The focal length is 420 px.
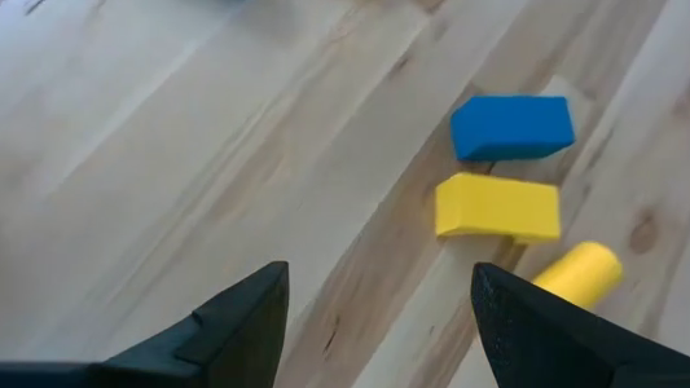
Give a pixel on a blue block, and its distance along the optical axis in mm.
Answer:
(511, 124), 231 mm

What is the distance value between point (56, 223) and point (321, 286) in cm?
13.1

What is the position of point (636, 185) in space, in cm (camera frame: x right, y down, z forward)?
(19.4, -0.6, 27.4)

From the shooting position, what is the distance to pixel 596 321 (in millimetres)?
73

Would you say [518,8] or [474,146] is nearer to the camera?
[474,146]

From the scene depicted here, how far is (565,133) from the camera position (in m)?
0.24

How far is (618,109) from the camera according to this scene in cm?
28.6

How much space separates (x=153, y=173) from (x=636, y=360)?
0.689ft

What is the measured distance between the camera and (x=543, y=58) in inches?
11.14

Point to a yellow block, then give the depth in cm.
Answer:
[497,208], 21.8 cm

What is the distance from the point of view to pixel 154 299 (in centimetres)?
19.9

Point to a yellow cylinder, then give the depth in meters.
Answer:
[576,274], 0.222 meters

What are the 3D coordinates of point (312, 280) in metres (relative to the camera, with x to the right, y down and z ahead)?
(-0.017, 0.045, 0.217)

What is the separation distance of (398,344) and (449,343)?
3.0 cm

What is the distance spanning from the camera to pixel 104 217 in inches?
8.00

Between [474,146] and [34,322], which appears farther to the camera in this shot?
[474,146]

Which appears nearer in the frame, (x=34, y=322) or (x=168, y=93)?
(x=34, y=322)

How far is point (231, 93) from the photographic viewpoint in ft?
0.76

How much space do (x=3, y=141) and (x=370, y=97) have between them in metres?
0.19

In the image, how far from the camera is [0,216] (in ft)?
0.64
